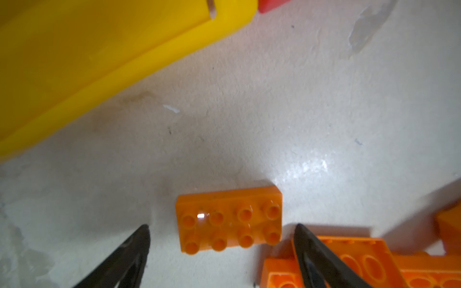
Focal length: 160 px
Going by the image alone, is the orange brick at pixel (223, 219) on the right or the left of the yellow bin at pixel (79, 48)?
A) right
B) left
A)
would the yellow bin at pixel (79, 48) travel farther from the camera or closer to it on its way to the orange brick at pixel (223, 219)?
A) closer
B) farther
B)
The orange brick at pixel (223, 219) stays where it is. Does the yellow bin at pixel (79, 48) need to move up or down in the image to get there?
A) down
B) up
A)
